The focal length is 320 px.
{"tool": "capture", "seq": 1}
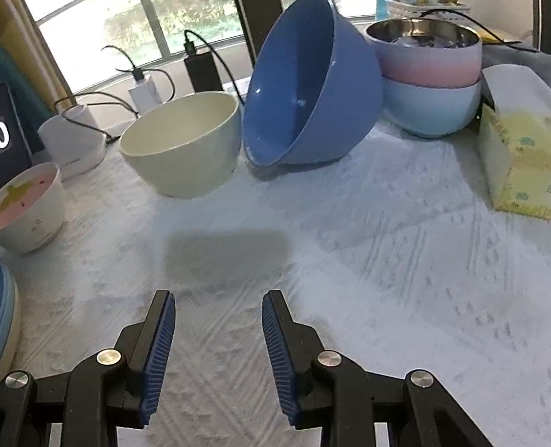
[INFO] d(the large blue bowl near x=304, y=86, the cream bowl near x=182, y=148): 0.163 m
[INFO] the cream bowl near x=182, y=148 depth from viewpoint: 0.229 m
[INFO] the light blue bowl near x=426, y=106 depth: 0.241 m
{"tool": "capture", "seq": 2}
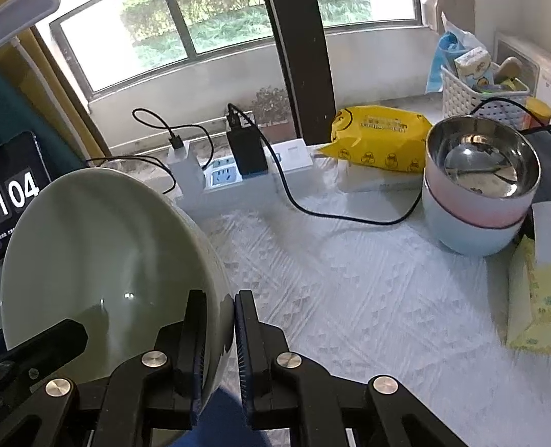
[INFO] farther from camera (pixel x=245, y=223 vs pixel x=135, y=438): pixel x=245, y=223
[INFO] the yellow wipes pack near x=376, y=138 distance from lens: 0.346 m
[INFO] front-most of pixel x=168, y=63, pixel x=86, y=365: pixel x=86, y=365
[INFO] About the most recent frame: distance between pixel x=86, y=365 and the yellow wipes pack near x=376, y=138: 0.351 m
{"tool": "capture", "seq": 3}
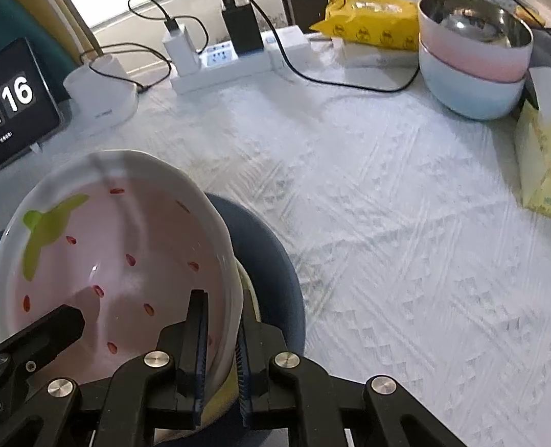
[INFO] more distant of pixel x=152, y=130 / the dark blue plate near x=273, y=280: pixel x=152, y=130
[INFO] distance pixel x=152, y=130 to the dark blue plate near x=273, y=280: 0.287 m
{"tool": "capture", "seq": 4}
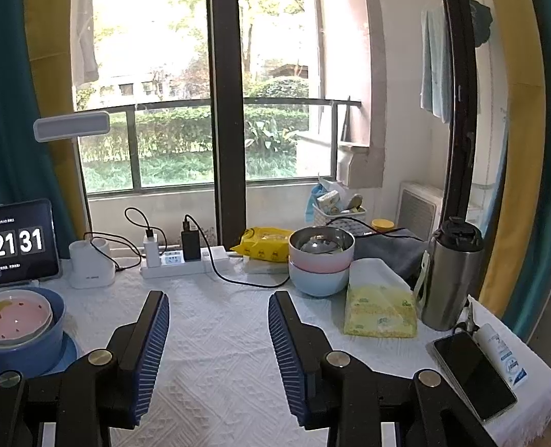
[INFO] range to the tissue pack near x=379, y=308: 0.460 m
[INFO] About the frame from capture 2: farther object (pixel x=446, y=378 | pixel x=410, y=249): pixel x=410, y=249
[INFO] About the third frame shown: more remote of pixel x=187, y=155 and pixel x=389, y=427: pixel x=187, y=155
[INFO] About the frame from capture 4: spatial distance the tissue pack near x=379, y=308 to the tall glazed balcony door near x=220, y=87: 0.581 m
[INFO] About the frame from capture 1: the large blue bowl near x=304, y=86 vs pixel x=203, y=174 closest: pixel x=203, y=174
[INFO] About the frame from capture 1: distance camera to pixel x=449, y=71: 0.210 m
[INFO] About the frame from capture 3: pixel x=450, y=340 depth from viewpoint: 0.178 m
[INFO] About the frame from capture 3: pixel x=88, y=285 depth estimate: 0.144 m
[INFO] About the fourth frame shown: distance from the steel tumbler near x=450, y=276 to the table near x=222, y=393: 0.364 m
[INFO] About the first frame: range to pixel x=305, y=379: 0.073 m
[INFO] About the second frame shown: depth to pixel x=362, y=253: 0.321 m
